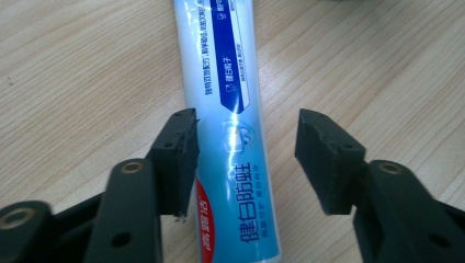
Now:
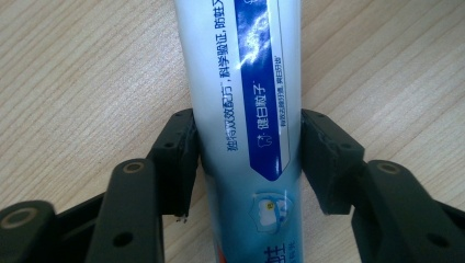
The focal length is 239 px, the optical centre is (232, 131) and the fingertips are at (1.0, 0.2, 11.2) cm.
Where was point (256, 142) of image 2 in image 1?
[225, 89]
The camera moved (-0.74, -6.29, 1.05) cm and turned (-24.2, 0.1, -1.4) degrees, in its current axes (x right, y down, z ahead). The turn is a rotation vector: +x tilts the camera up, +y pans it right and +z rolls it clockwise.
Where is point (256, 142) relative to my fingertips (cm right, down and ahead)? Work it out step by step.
Same point in image 1: (225, 89)
Lens distortion: small
Without the rotation = (225, 89) rotated by (24.2, -0.1, 1.4) degrees = (226, -31)
Shift in y = -31 - 142 = -173 px
Pixels from centre = -31 - 131 = -162 px
Depth = (focal length × move down - pixels from centre × move ahead) / shift = (239 × (-6.29) - (-162) × 1.05) / (-173) = (-1503.31 - (-170.1)) / (-173) = -1333.21 / (-173) = 7.7 cm
Right of the camera = (x - centre x) × depth / focal length = (256 - 232) × 7.7 / 239 = 0.8 cm
Down from the camera = (y - centre y) × depth / focal length = (142 - 131) × 7.7 / 239 = 0.4 cm
From the fingertips = (right, down, depth) - fingertips = (0.8, 0.4, 7.7) - (1.0, 0.2, 11.2) = (-0.2, 0.2, -3.5) cm
Between the fingers? maybe
